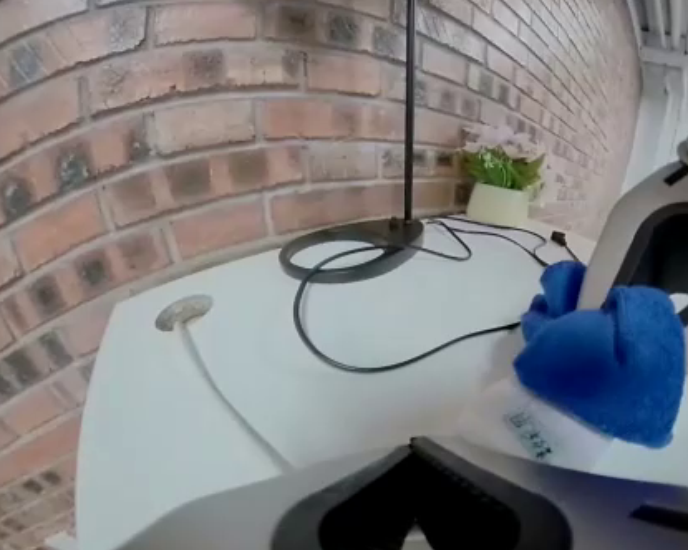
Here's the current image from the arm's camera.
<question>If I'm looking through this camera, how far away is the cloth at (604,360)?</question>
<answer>4.8 centimetres</answer>
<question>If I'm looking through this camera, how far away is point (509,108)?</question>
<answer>47.1 centimetres</answer>
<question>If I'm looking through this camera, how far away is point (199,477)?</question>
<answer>9.5 centimetres</answer>
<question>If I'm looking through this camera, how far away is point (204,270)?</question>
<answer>31.2 centimetres</answer>
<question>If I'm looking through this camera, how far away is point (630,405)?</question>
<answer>3.8 centimetres</answer>
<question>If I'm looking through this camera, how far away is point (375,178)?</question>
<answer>39.3 centimetres</answer>
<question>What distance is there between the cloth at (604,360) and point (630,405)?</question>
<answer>1.8 centimetres</answer>
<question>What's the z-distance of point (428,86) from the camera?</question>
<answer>36.6 centimetres</answer>
